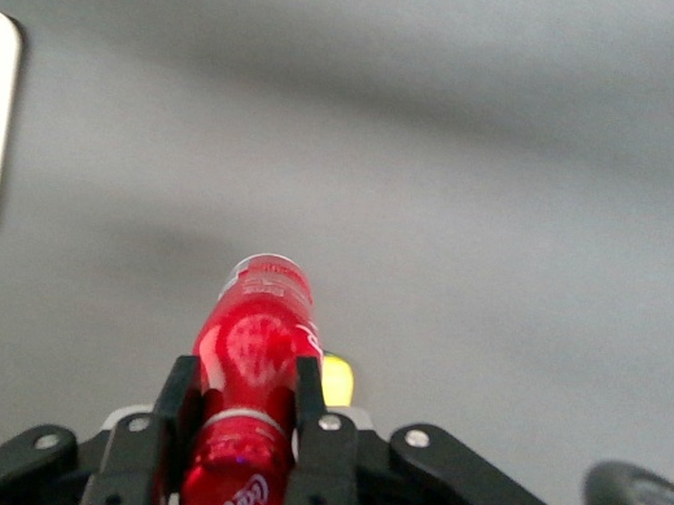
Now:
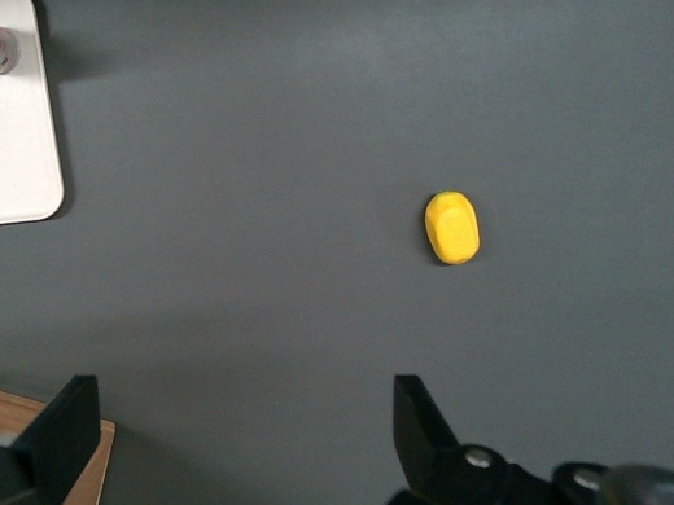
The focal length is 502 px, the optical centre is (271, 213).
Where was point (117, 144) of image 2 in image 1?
[53, 198]
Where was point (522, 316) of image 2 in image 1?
hidden
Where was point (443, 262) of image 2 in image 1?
hidden
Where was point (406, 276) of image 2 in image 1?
hidden
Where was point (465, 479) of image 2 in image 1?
on the gripper
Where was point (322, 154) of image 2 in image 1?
hidden
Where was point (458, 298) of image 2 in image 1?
hidden
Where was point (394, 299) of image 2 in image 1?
hidden
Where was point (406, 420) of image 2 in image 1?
on the gripper
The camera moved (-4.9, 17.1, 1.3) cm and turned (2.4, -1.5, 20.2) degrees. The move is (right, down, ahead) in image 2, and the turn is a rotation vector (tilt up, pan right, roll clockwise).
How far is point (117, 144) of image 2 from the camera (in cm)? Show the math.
Match in image 1: (53, 198)
Lens distortion: small
Without the rotation = (53, 198) rotated by (-2.4, 1.5, -20.2) degrees = (79, 292)
Disparity in y = 292 - 144 = 148 px
Pixels from centre = 292 - 213 = 79 px
Depth = (focal length * move down - pixels from centre * move ahead) / disparity = (502 * 17.1 - 79 * 1.3) / 148 = (8584.2 - 102.7) / 148 = 8481.5 / 148 = 57.3 cm
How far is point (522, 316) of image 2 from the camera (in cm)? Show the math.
Match in image 1: hidden, so can't triangulate
Estimated depth ~ 57.8 cm
